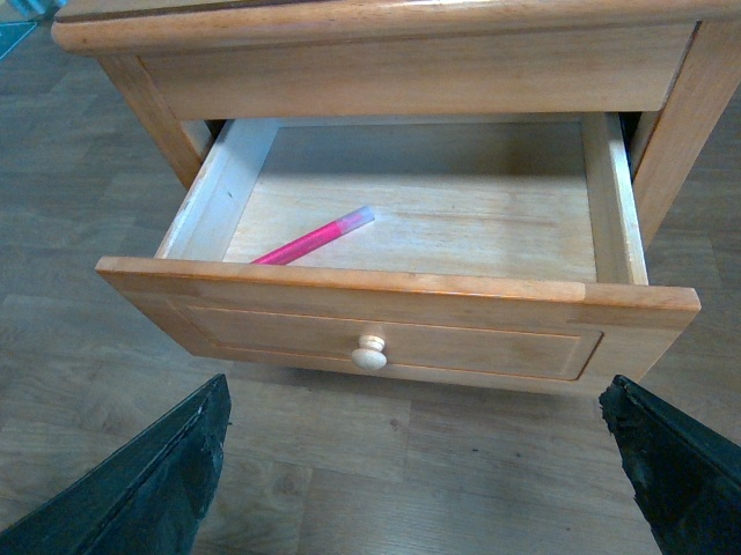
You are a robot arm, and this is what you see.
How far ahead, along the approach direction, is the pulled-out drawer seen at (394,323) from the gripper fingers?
0.17 metres

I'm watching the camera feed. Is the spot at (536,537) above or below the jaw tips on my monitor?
below

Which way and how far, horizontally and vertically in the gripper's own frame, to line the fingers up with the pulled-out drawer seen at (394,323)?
0.01 metres right, 0.10 metres down

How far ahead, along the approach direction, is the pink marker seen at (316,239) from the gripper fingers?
0.31 metres

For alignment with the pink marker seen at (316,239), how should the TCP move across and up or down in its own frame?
0.06 metres left, 0.11 metres down

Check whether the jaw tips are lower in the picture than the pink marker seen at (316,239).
yes

